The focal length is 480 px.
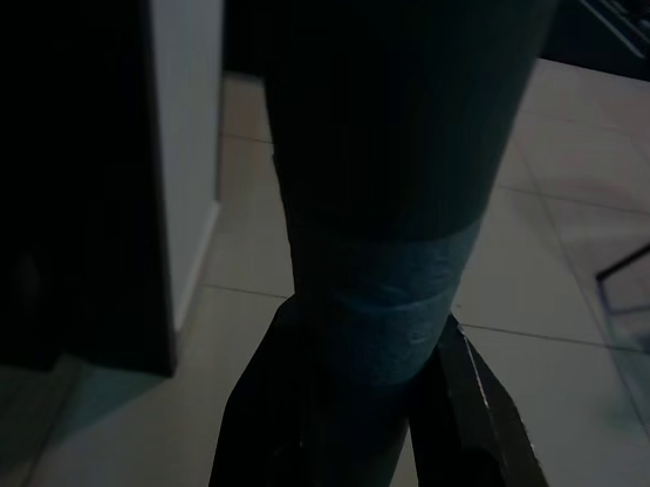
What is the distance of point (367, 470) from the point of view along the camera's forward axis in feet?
0.309

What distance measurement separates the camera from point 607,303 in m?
1.115

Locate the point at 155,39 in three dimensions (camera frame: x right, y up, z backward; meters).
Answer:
(-0.139, 0.167, -0.395)

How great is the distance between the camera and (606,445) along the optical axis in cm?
83.8

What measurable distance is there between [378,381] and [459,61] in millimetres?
45

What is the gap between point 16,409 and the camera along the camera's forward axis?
2.341 ft

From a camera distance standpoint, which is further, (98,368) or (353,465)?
(98,368)

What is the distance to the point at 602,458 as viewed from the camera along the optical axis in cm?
81.7

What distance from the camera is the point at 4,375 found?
751mm

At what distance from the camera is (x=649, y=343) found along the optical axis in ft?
3.440

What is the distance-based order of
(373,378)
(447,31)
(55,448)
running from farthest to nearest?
(55,448) → (373,378) → (447,31)

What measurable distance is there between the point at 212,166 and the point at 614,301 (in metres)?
0.980

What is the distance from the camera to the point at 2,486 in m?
0.617

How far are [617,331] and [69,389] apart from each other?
1106mm

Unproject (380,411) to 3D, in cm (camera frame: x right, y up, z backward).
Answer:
(0.9, -2.7, -7.7)

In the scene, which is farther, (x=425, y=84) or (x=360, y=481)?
(x=360, y=481)

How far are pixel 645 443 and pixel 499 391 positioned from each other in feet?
3.392

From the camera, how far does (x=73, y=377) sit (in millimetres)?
762

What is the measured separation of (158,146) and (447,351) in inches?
17.38

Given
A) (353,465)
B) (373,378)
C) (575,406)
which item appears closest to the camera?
(373,378)

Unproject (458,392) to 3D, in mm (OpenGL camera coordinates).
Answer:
(19, -22, -68)

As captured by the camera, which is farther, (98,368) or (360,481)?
(98,368)

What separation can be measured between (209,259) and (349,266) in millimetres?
894
